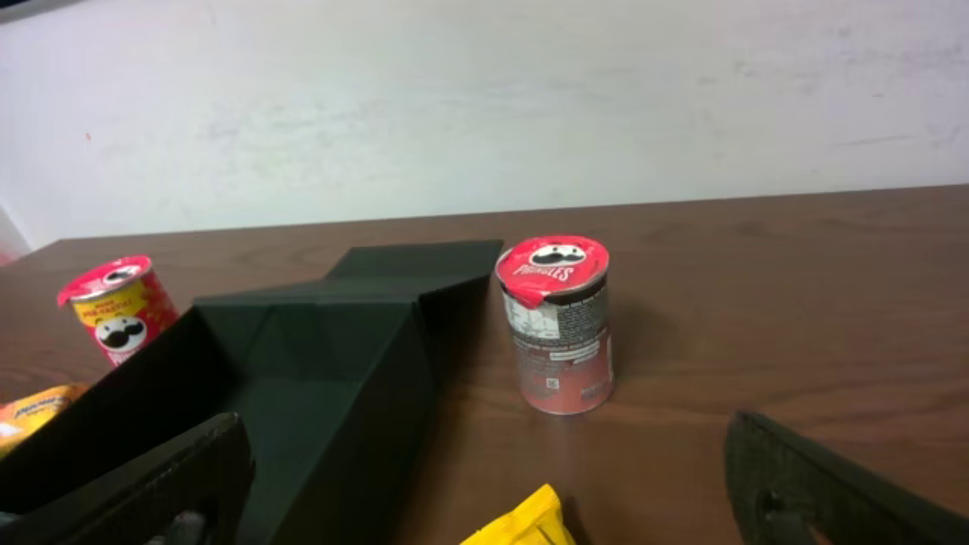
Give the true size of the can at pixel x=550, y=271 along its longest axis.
Approx. 117 mm.

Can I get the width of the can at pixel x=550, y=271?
Approx. 59 mm.

